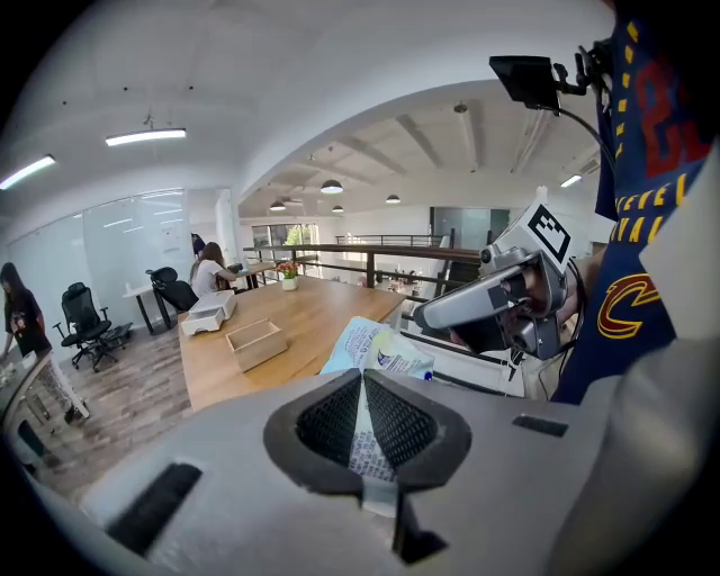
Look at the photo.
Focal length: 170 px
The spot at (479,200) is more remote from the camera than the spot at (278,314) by 3.87 m.
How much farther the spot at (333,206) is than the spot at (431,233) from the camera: 0.96 m.
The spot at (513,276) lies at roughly 0.12 m from the camera.
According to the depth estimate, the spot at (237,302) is 0.93 m from the camera.
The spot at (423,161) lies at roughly 4.80 m from the camera.
